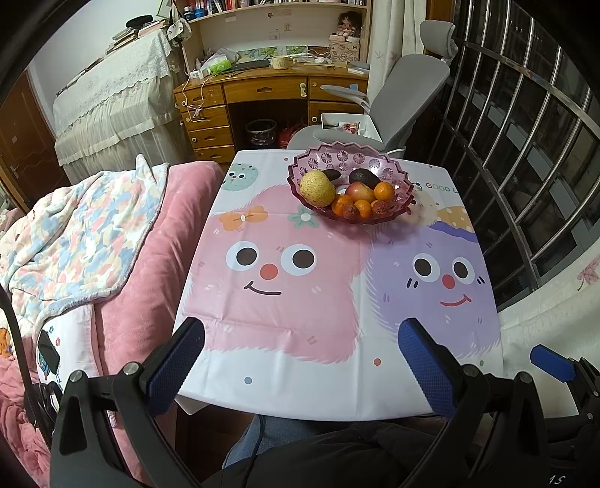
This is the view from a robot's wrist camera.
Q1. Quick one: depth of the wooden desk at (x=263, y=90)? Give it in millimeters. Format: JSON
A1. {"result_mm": 1074}

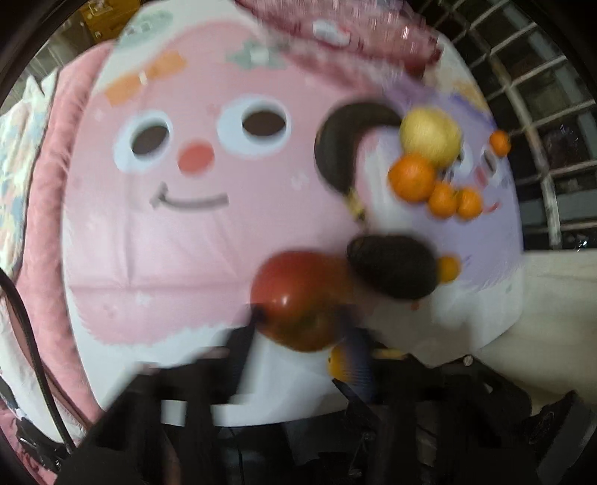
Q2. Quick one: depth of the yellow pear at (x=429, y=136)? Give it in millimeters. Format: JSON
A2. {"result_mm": 162}

